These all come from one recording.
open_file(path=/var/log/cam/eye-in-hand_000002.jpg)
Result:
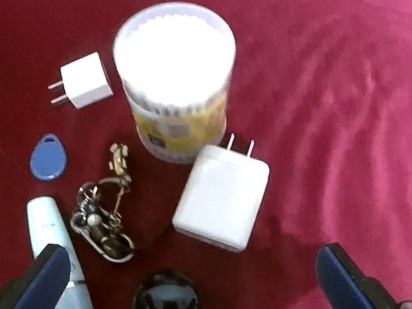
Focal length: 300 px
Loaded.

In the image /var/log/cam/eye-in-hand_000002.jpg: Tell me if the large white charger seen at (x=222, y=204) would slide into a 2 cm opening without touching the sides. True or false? False
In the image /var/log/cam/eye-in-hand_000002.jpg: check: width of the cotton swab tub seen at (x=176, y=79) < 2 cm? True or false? False
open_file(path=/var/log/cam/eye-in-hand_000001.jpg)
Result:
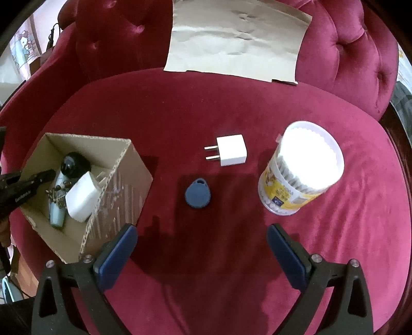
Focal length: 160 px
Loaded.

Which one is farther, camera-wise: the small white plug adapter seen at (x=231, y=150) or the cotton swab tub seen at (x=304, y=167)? The small white plug adapter
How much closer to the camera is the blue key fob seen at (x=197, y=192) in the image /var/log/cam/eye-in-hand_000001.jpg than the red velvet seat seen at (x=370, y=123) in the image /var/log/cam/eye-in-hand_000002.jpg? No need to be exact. 4 cm
